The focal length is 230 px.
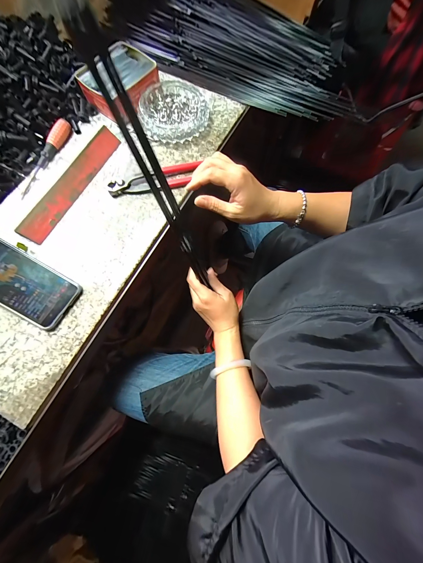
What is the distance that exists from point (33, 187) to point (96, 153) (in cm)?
12.3

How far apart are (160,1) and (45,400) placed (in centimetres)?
85.8

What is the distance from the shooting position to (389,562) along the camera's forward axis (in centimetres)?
10.1

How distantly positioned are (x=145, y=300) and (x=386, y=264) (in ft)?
2.73

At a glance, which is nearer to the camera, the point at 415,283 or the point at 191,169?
the point at 415,283

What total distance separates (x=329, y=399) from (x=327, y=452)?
0.116ft

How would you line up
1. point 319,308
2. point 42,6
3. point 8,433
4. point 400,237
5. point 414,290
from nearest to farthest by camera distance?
1. point 414,290
2. point 400,237
3. point 319,308
4. point 8,433
5. point 42,6

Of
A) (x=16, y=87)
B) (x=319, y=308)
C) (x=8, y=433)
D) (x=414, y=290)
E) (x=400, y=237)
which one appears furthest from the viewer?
(x=16, y=87)

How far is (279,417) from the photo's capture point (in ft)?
0.72

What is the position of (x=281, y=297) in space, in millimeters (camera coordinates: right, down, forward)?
(108, 24, 353)

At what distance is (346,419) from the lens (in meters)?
0.16

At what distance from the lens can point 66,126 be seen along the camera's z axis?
16.21 inches

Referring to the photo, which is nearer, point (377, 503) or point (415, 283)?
point (377, 503)

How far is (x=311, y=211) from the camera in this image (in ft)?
1.11

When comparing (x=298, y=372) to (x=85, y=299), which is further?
(x=85, y=299)

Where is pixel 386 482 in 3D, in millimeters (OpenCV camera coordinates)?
(96, 110, 124)

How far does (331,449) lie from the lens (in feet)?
0.51

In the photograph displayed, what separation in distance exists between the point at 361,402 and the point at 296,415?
6.0 cm

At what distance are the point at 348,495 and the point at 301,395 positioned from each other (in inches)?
2.98

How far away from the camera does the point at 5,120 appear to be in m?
0.39

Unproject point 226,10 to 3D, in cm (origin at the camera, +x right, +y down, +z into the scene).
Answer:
(3.5, -61.8, 51.5)

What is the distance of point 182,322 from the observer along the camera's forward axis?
1.00 m

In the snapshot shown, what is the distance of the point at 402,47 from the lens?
2.727 ft
